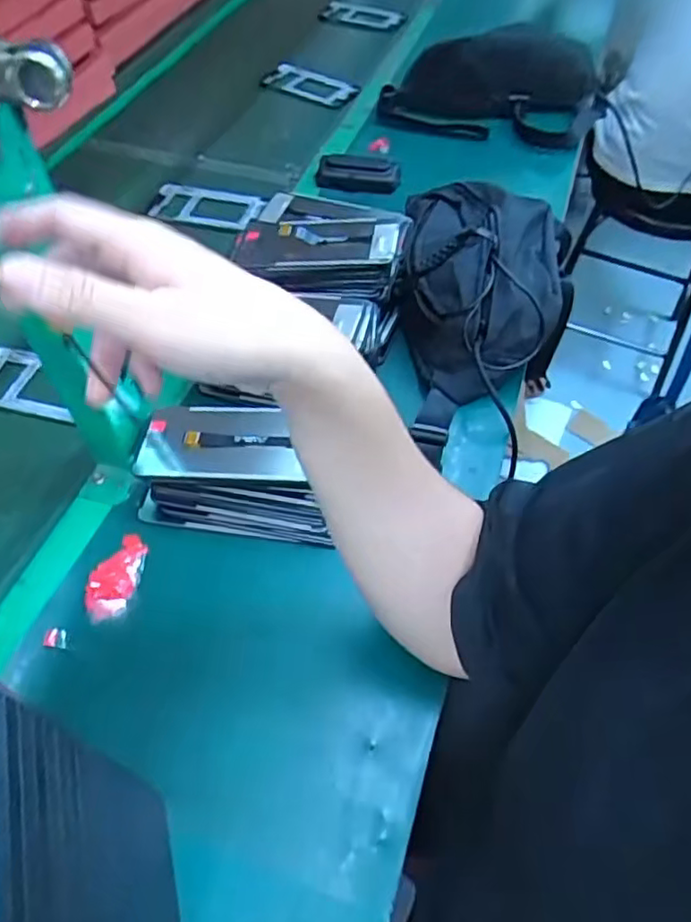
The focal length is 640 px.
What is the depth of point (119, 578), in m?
0.498
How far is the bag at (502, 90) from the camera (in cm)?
90.5
